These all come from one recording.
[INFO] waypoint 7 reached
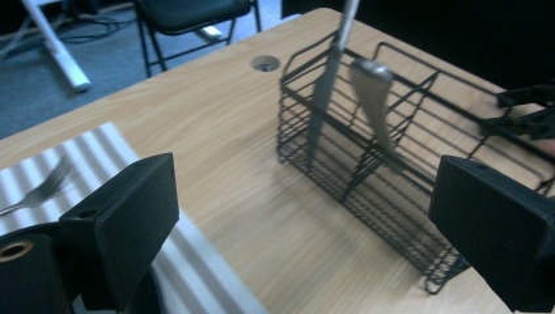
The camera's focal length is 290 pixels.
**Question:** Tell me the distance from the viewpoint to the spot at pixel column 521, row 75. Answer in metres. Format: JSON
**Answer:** {"answer_m": 1.058}

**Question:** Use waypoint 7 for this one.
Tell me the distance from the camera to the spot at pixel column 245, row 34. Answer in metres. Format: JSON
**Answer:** {"answer_m": 1.687}

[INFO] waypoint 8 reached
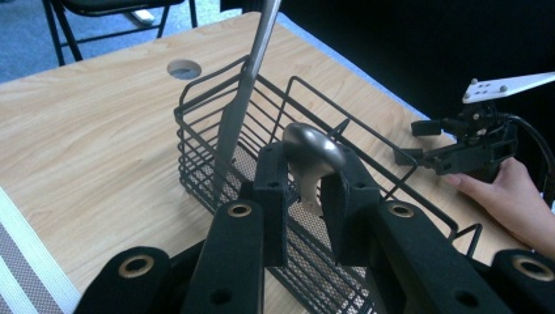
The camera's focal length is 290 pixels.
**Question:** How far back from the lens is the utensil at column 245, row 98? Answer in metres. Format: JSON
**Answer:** {"answer_m": 0.244}

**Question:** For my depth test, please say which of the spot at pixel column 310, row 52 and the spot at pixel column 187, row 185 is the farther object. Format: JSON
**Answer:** {"answer": "spot at pixel column 310, row 52"}

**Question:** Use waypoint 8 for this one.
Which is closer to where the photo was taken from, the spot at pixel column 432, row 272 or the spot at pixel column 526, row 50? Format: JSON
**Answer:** {"answer": "spot at pixel column 432, row 272"}

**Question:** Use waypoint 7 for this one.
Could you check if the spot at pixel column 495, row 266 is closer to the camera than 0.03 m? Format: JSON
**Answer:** {"answer": false}

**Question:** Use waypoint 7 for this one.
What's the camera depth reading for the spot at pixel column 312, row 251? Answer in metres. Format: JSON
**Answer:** {"answer_m": 0.278}

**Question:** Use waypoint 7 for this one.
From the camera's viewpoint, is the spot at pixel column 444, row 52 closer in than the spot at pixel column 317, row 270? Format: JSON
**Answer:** {"answer": false}

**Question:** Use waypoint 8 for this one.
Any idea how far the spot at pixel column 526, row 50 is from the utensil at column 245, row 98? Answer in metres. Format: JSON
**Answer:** {"answer_m": 1.133}

